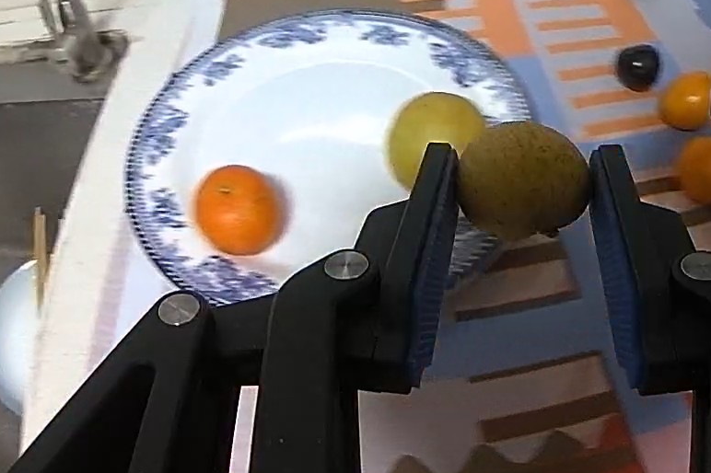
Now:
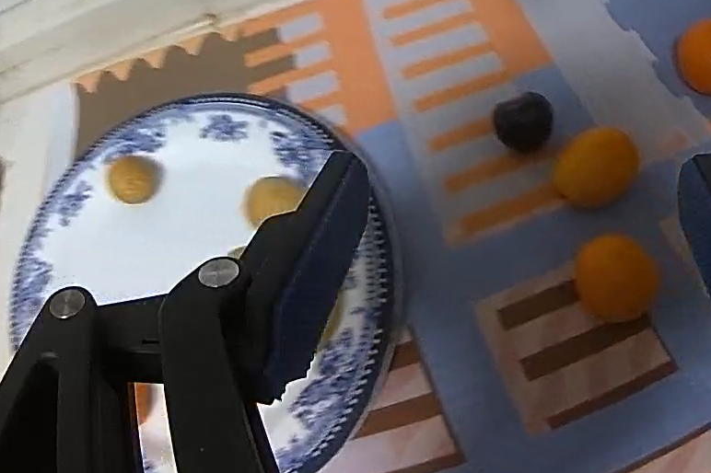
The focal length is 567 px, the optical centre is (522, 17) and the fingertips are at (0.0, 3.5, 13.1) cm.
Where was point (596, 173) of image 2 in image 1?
[693, 106]
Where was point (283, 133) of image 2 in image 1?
[441, 45]
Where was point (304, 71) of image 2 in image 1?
[453, 12]
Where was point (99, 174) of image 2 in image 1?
[253, 51]
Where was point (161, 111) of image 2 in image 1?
[324, 14]
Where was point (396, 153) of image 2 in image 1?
[534, 75]
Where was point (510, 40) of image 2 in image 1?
[624, 19]
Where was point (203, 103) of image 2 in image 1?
[366, 14]
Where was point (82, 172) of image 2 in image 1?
[232, 48]
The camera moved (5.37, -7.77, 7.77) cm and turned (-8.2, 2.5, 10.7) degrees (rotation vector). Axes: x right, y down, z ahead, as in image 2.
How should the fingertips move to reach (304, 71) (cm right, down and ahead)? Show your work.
Match in image 1: (453, 12)
Lens distortion: small
Without the rotation = (453, 12) rotated by (8.2, -2.5, -10.7) degrees = (420, -54)
Shift in y = -54 - 71 = -125 px
Pixels from centre = -54 - 17 = -71 px
Depth = (focal length · move down - pixels from centre · move ahead) / shift = (567 · (-7.77) - (-71) · 7.77) / (-125) = (-4405.59 - (-551.67)) / (-125) = -3853.92 / (-125) = 30.8 cm
Right of the camera ≈ -12.6 cm
Down from the camera ≈ 3.1 cm
Offset = (right, down, depth) - fingertips = (-12.6, 3.1, 30.8) - (0.0, 3.5, 13.1) = (-12.6, -0.4, 17.7) cm
Would the fingertips close on that exact spot? no
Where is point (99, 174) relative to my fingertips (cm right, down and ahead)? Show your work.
Match in image 1: (253, 51)
Lens distortion: too large to triangulate
Depth ≈ 23.7 cm
Right of the camera ≈ -23.1 cm
Down from the camera ≈ 8.6 cm
Offset = (right, down, depth) - fingertips = (-23.1, 8.6, 23.7) - (0.0, 3.5, 13.1) = (-23.1, 5.1, 10.6) cm
Would the fingertips close on that exact spot? no
